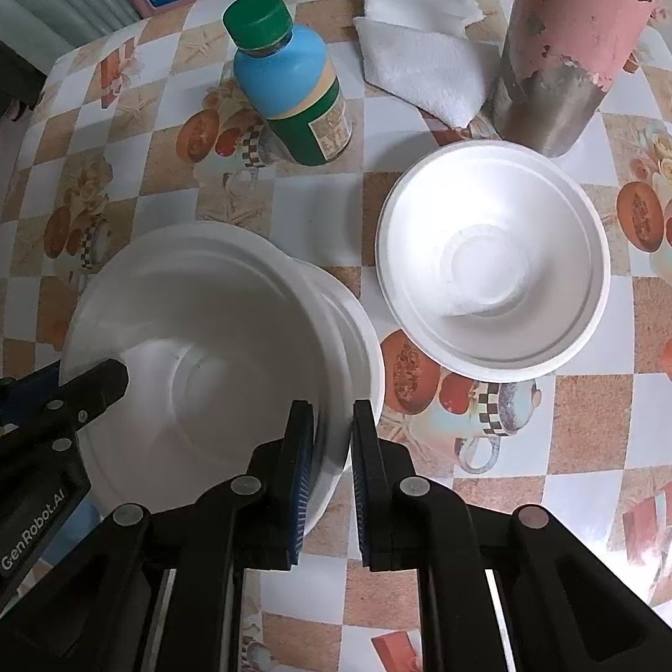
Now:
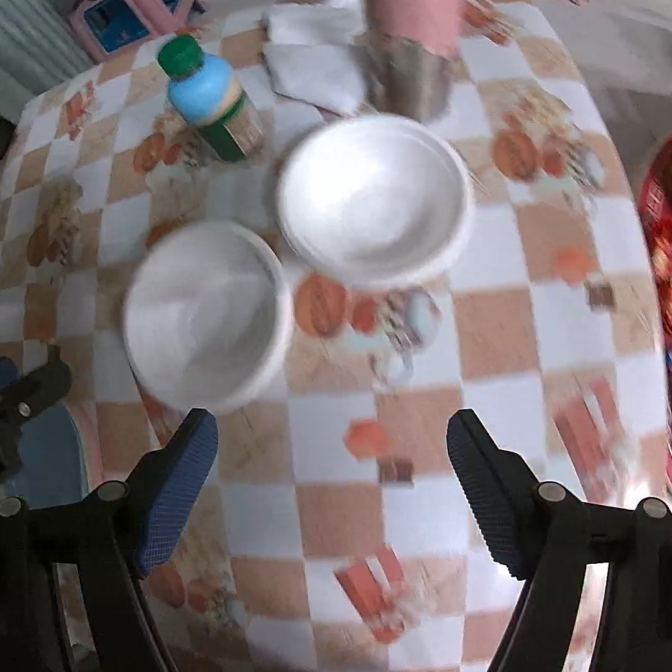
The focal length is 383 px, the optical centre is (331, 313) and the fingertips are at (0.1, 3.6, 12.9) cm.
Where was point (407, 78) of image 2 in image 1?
[551, 102]
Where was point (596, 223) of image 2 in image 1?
out of view
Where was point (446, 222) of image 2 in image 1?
[571, 295]
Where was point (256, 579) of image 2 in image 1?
[287, 634]
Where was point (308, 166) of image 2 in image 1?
[420, 192]
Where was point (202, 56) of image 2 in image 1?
[291, 26]
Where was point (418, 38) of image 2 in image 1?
[586, 62]
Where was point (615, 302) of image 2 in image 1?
out of view
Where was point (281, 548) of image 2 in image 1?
[320, 611]
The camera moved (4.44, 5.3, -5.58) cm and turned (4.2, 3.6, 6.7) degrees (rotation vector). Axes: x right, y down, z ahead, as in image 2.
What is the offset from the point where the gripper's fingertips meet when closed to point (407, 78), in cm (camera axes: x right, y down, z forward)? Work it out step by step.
In image 1: (551, 102)
Lens distortion: too large to triangulate
Estimated depth ≈ 23.8 cm
Right of the camera ≈ 5.5 cm
Down from the camera ≈ -17.2 cm
Offset = (right, down, depth) - fingertips = (5.5, -17.2, 23.8) - (0.1, 3.6, 12.9) = (5.4, -20.8, 10.9) cm
Between the fingers? no
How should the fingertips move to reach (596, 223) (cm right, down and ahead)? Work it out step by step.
In image 1: out of view, so can't triangulate
Estimated depth ≈ 25.0 cm
Right of the camera ≈ 21.4 cm
Down from the camera ≈ -7.2 cm
Offset = (right, down, depth) - fingertips = (21.4, -7.2, 25.0) - (0.1, 3.6, 12.9) = (21.3, -10.8, 12.1) cm
Between the fingers? no
